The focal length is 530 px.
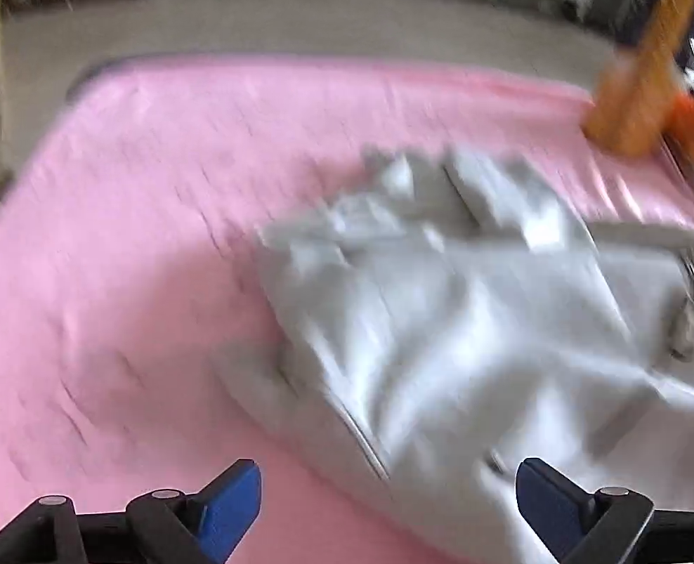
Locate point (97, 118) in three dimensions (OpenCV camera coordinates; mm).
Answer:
(-237, -159, 440)

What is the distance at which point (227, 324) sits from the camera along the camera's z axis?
0.944ft

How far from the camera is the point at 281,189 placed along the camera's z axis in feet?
1.238

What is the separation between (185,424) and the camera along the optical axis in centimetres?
24.3

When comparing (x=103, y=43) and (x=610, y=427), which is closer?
(x=610, y=427)

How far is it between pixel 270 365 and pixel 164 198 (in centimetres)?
16.9

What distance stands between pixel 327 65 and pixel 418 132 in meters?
0.146

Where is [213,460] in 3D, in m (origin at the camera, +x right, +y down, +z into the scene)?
(-0.064, 0.082, 0.232)

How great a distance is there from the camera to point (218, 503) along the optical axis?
0.103 meters

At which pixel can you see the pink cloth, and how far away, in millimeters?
(123,214), 345 millimeters

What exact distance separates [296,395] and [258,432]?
0.026 meters

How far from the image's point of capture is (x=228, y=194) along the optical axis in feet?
1.207

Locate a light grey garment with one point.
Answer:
(461, 319)

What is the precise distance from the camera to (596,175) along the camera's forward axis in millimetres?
455

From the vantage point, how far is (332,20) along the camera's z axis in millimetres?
1656

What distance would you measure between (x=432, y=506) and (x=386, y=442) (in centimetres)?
3.5

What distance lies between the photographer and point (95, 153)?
15.78 inches

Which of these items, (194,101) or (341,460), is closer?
(341,460)
